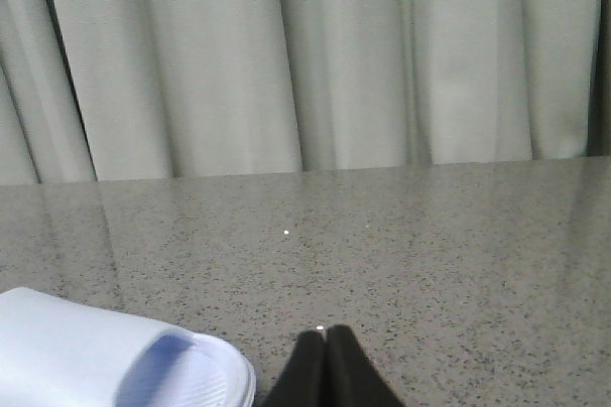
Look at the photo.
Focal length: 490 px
(1) With respect to the gripper, is the slipper seen at (x=115, y=397) located on the left or on the right?
Solution: left
(2) How far in front of the end effector tip, along its axis, is the slipper seen at (x=115, y=397)?
Solution: 2.3 inches
(3) What vertical jog, in the gripper frame, puts the fingertips in line with the slipper seen at (x=115, y=397)?
Solution: down: 2.2 inches
